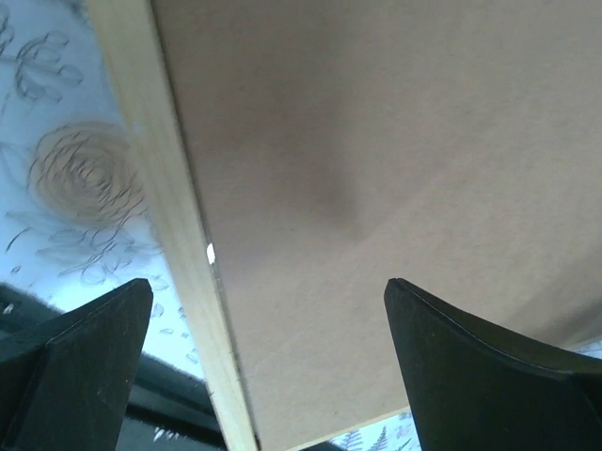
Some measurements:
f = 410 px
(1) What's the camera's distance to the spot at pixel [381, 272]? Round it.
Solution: About 7 in from the camera.
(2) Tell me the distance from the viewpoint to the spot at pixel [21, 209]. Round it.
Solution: Looks like 5 in.
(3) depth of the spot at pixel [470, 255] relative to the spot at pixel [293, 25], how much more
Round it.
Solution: Depth difference is 3 in.
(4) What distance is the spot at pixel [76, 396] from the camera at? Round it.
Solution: About 3 in.
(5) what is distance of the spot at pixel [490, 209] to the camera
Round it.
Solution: The spot at pixel [490, 209] sits about 8 in away.
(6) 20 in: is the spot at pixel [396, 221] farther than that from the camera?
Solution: no
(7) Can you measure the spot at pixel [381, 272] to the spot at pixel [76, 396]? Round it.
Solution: Estimated: 5 in.
